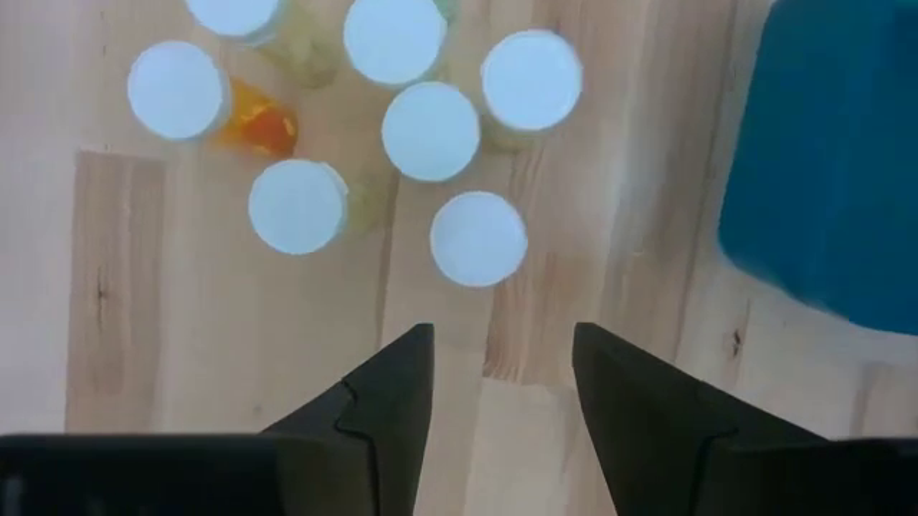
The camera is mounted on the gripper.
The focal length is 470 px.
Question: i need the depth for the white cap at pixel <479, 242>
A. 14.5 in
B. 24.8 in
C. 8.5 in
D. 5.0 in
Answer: D

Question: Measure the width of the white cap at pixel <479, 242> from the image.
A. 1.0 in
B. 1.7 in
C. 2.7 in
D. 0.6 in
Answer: A

